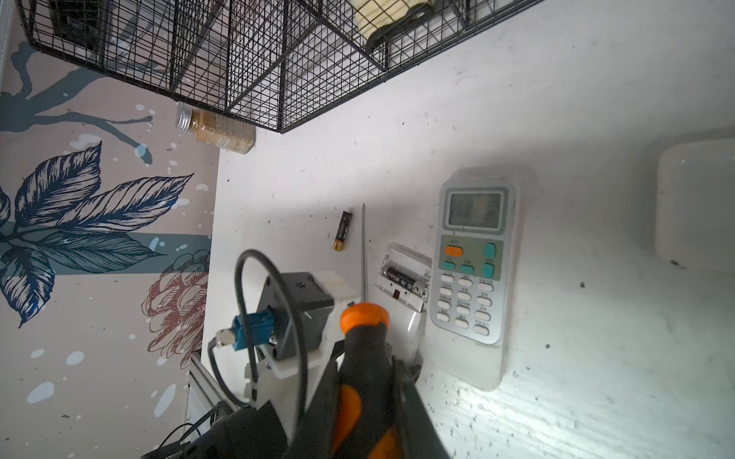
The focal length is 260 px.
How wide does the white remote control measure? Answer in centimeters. 5.2 cm.
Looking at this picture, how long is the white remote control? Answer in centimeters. 10.4 cm.
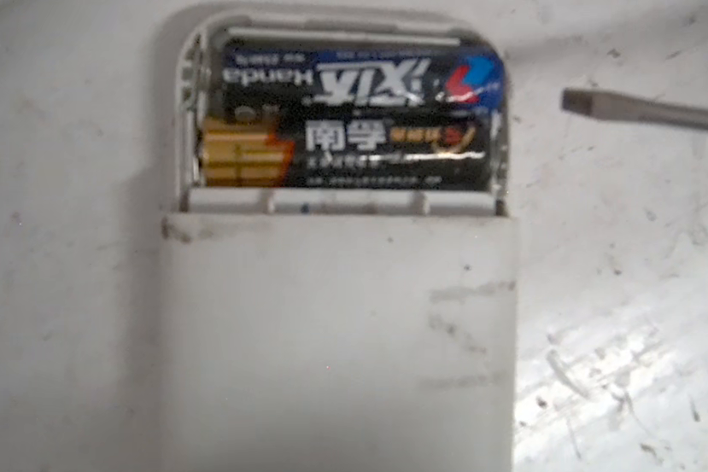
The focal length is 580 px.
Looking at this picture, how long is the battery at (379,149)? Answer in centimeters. 4.4 cm.
